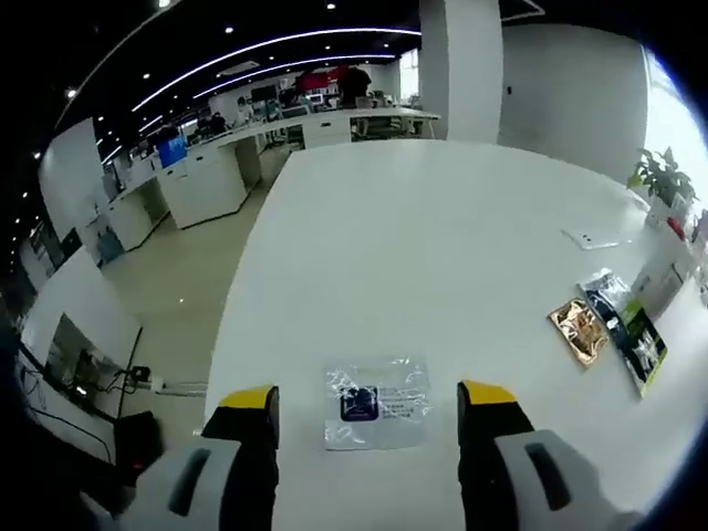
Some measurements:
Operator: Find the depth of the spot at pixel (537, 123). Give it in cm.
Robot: 157.7 centimeters or so.
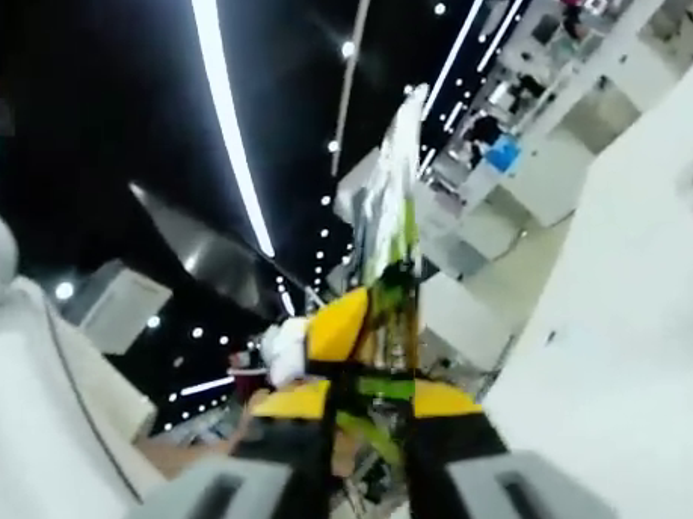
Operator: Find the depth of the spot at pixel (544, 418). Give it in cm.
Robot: 34.6 centimeters or so.
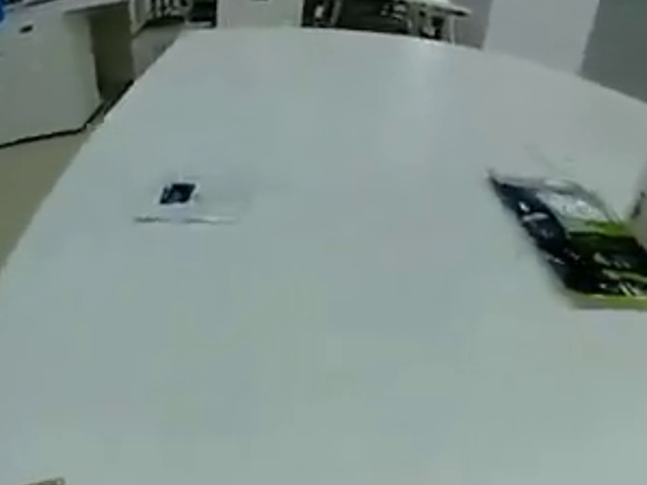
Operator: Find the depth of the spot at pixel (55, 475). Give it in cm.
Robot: 14.6 centimeters or so.
